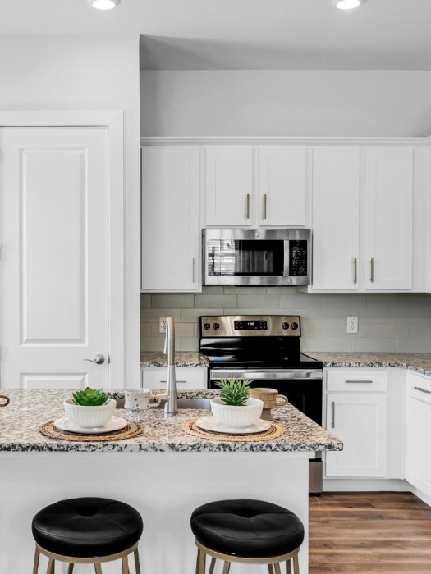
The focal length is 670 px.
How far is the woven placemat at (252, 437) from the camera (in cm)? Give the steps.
Edges: (181, 429), (285, 432)
True size ≈ 30.5 cm
Size in pixels = √((285 − 181)² + (432 − 429)²) = 104 px
Distance from the camera = focal length × true size ÷ size in pixels = 670 × 30.5 ÷ 104 = 196.5 cm
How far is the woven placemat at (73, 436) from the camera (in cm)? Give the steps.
Edges: (39, 431), (142, 432)
True size ≈ 30.4 cm
Size in pixels = √((142 − 39)² + (432 − 431)²) = 103 px
Distance from the camera = focal length × true size ÷ size in pixels = 670 × 30.4 ÷ 103 = 197.7 cm
